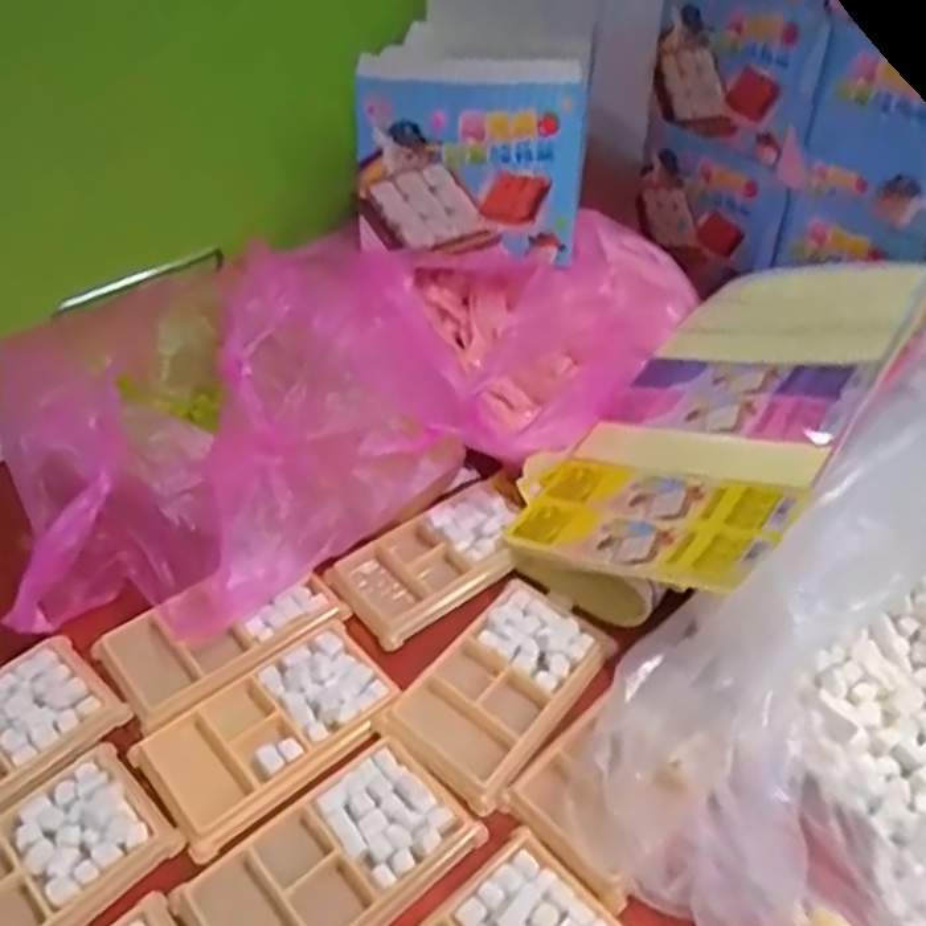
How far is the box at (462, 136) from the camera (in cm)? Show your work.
Edge pixels: (356, 155), (581, 155)
Real span: about 17.0 cm
Span in the image = 581 - 356 = 225 px
Focal length: about 860 px
Depth = focal length * real span / span in the image = 860 * 17.0 / 225 = 65.0 cm
